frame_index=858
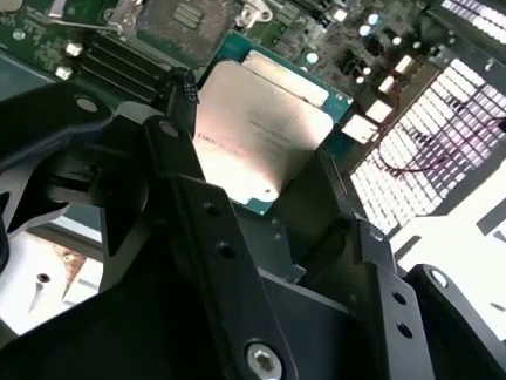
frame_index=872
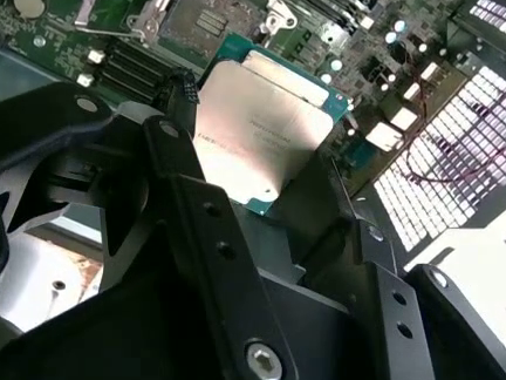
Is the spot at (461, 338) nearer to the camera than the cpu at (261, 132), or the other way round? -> The spot at (461, 338) is closer.
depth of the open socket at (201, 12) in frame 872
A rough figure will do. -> The depth is 31 centimeters.
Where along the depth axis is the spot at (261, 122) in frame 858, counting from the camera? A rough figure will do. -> Approximately 15 centimeters.
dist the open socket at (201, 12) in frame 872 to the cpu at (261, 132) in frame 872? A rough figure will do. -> 19 centimeters or so.
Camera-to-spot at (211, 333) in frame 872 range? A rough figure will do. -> Approximately 7 centimeters.
